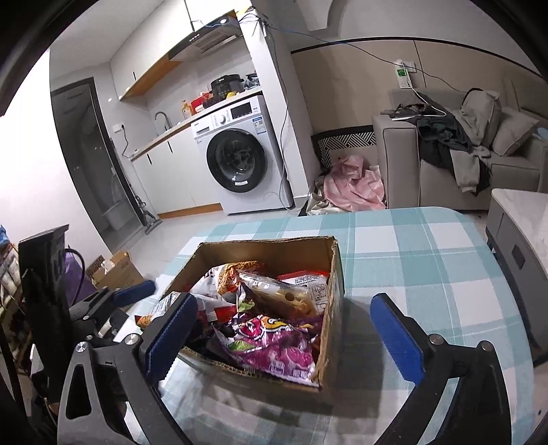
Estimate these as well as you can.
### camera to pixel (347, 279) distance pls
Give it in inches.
Looks like 13.5 in.

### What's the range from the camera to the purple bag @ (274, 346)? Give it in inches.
That's 6.0 in.

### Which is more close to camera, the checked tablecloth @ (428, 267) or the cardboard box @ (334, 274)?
Pretty sure it's the cardboard box.

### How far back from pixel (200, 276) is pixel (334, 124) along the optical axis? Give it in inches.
Estimated 60.4 in.

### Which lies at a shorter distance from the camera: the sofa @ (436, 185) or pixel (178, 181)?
The sofa @ (436, 185) is closer.

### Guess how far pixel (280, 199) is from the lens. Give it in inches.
The camera is 72.3 in from pixel (280, 199).

